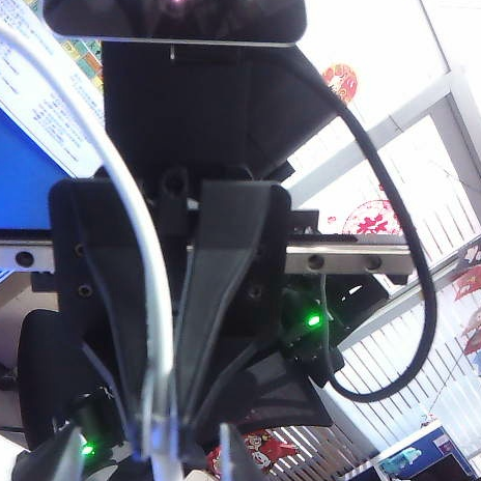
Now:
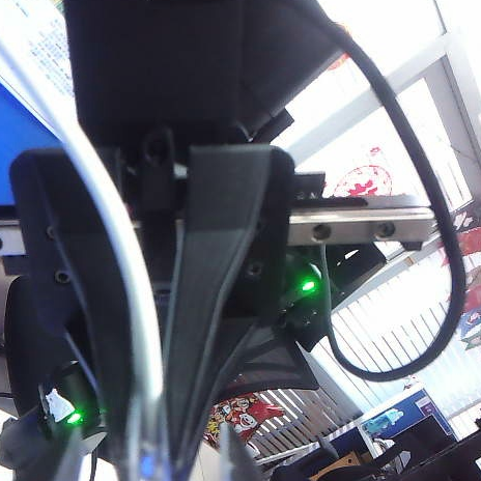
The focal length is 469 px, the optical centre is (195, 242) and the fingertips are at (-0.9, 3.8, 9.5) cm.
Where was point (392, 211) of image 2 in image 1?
[378, 247]
